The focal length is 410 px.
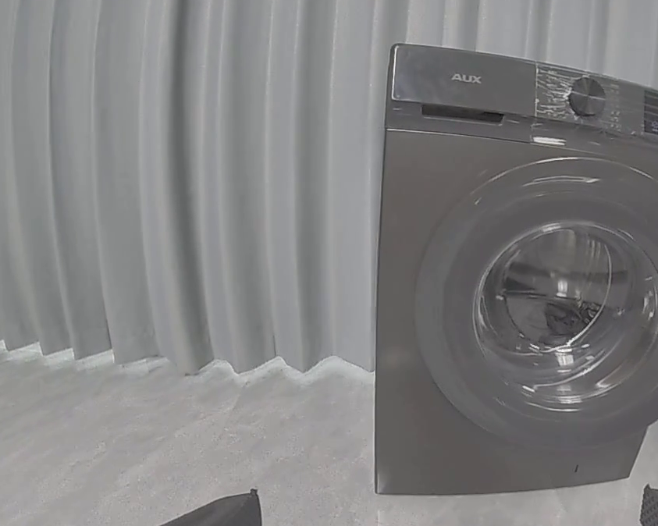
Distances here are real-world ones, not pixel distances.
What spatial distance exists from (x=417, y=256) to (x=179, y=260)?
0.820 metres

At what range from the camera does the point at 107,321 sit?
1305mm

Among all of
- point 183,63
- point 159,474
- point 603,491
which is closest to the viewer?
point 603,491

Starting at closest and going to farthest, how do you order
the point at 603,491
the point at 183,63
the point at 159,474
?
the point at 603,491, the point at 159,474, the point at 183,63

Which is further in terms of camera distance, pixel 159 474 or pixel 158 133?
pixel 158 133

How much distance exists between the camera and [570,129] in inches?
20.47

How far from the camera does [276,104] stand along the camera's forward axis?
1072mm

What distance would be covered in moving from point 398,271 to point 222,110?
73.0cm

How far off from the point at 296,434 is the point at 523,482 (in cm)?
56.6

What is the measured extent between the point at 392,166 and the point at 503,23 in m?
0.724

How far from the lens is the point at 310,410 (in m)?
1.101

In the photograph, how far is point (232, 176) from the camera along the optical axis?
113.3cm

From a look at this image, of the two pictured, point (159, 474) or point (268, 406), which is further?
point (268, 406)

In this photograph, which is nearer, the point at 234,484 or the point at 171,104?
the point at 234,484

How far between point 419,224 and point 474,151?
138 mm

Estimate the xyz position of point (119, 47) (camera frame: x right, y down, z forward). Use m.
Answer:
(-0.614, -0.600, 1.065)

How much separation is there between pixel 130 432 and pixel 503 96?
44.86 inches

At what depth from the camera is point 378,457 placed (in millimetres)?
732

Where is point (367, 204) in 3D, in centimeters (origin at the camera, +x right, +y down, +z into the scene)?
(10.0, -16.0, 110.9)

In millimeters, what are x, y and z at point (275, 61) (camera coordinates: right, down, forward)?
(-159, -527, 1037)

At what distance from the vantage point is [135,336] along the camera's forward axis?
4.311 ft

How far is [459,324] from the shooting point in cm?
60.7

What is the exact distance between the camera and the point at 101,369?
1319 mm
